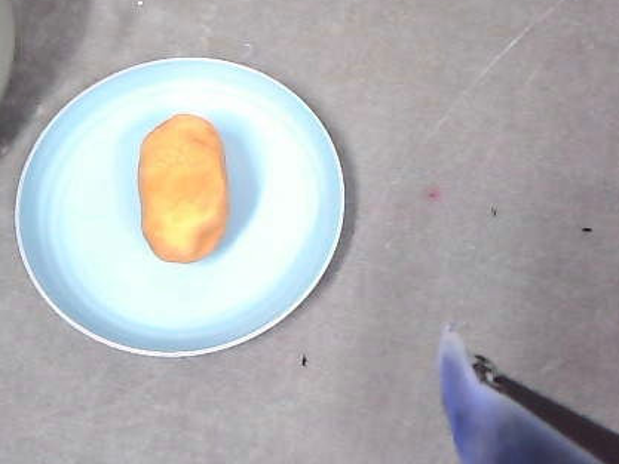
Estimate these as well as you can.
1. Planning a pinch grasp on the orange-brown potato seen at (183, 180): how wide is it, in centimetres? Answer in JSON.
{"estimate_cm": 4.9}
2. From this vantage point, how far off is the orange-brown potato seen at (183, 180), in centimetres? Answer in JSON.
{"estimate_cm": 36.9}
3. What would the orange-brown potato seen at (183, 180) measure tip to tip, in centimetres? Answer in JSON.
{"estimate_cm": 8.7}
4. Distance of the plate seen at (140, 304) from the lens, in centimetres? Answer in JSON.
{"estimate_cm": 40.0}
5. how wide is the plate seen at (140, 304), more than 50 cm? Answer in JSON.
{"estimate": false}
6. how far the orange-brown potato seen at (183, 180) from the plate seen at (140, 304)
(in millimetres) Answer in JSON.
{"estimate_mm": 83}
